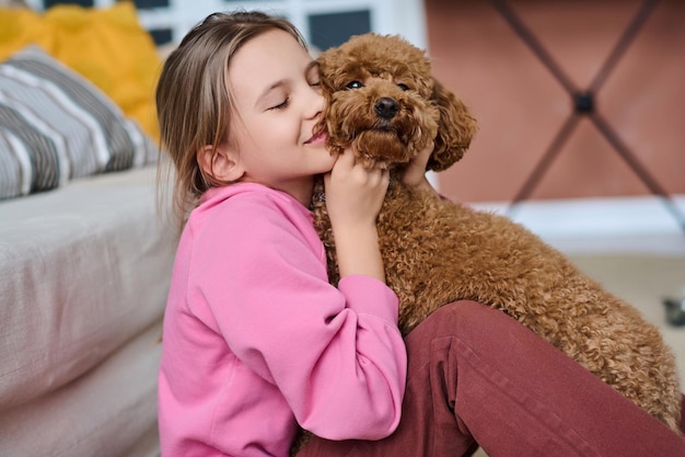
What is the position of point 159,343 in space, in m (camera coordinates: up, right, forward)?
(-0.23, -0.36, 1.45)

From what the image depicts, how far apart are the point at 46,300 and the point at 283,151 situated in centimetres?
42

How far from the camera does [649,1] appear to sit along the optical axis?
278cm

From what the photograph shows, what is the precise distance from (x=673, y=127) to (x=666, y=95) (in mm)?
130

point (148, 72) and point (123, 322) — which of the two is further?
point (148, 72)

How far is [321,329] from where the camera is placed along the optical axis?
823 millimetres

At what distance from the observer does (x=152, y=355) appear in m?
1.43

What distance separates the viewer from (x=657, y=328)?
38.4 inches

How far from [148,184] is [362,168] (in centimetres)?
86

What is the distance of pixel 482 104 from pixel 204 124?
219 centimetres

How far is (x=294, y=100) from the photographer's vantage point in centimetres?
99

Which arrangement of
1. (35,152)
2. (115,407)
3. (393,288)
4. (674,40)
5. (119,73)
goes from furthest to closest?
(674,40), (119,73), (35,152), (115,407), (393,288)

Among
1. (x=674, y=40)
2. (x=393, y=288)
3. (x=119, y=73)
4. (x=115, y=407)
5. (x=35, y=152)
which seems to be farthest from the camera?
(x=674, y=40)

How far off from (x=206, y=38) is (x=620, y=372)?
0.70m

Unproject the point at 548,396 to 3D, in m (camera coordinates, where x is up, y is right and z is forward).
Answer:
(-0.20, 0.24, 0.85)

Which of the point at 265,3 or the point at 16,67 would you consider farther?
the point at 265,3

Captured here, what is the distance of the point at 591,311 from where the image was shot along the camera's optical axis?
3.07ft

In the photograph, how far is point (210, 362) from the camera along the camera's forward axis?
932 mm

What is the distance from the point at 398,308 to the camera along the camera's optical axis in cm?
97

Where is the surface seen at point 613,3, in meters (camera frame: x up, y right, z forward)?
(0.88, 1.06, 2.85)

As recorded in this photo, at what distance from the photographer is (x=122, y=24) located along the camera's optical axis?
2422 millimetres

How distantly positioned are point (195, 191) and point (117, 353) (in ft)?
1.32

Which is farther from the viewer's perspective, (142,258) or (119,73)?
(119,73)
